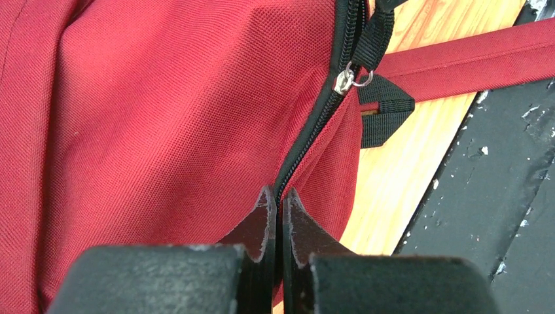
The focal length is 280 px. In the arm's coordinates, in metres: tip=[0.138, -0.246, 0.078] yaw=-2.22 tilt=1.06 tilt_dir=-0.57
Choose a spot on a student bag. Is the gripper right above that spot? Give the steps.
Student bag: at (163, 118)
Spot straight below the gripper: (292, 197)
Gap right in the picture ≈ -0.052 m
Gap up in the picture ≈ 0.034 m
Picture right, in the arm's axes = (cos(yaw), sin(yaw)) = (cos(-2.22), sin(-2.22)) = (-0.605, -0.797)
Picture up, in the arm's axes = (-sin(yaw), cos(yaw)) = (0.797, -0.605)
Move = gap right * picture right + gap up * picture up = -0.052 * (-0.605, -0.797) + 0.034 * (0.797, -0.605) = (0.059, 0.021) m
Goal = tip + move = (0.138, -0.246) + (0.059, 0.021) = (0.197, -0.225) m
Length of the move = sqrt(0.059^2 + 0.021^2) = 0.063 m
Lined up (within 0.02 m)? 0.063 >= 0.02, so no
